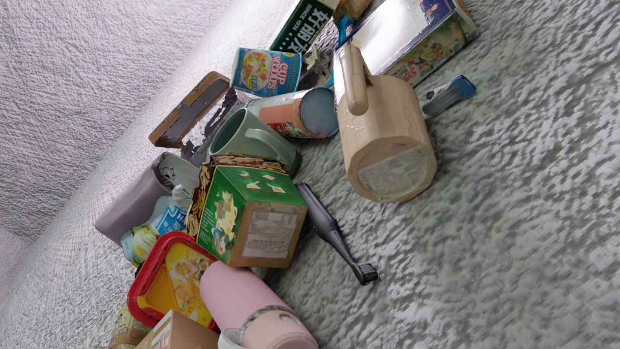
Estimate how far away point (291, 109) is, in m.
0.731
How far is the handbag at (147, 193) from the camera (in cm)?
85.8
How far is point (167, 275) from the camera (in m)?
0.593
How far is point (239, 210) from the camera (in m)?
0.532
